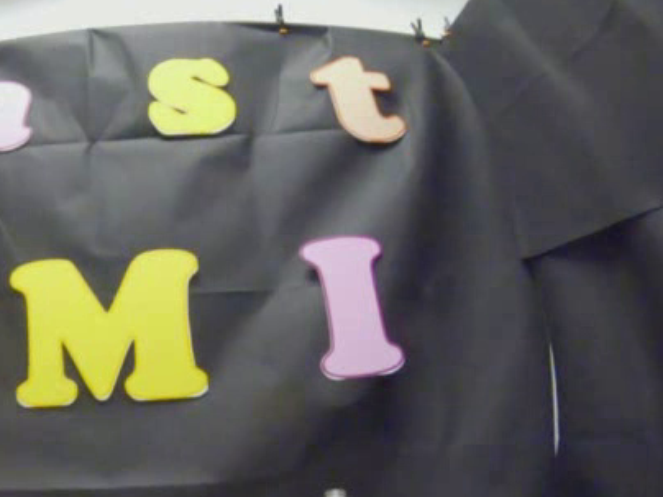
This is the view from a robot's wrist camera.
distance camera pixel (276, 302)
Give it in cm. around 96.7 cm
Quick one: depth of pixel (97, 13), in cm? around 124.9 cm
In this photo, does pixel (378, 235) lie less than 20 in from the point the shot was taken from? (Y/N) N
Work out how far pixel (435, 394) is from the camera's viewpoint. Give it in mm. around 990 mm
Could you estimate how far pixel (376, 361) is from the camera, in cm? around 97.7 cm
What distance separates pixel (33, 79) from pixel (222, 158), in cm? around 50.8 cm
